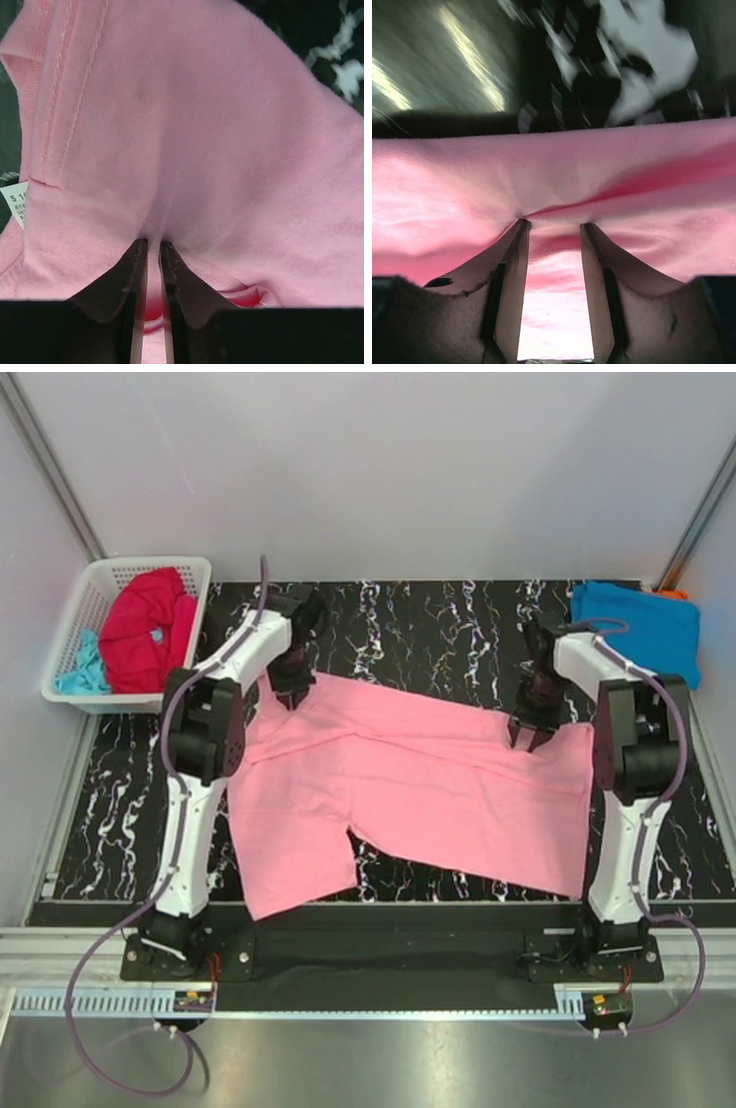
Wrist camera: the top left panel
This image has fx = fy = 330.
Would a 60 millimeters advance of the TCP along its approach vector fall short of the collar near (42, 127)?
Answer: no
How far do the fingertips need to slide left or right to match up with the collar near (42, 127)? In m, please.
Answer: 0.043 left
